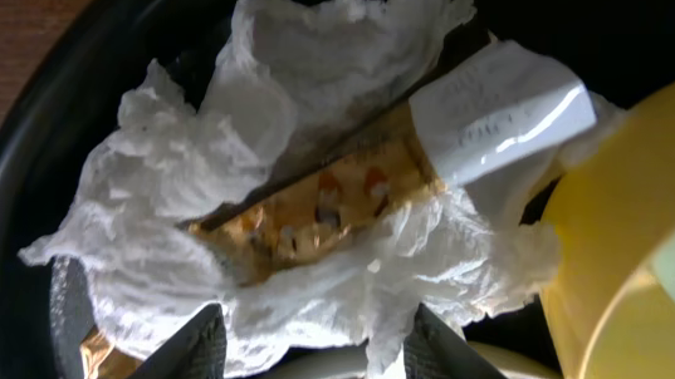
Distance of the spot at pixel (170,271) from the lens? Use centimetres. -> about 9.1 cm
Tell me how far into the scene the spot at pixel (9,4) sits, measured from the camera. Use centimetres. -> about 9.8 cm
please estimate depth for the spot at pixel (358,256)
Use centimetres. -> about 8.9 cm
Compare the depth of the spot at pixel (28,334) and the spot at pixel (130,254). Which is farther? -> the spot at pixel (28,334)
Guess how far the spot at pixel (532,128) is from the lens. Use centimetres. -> about 7.7 cm
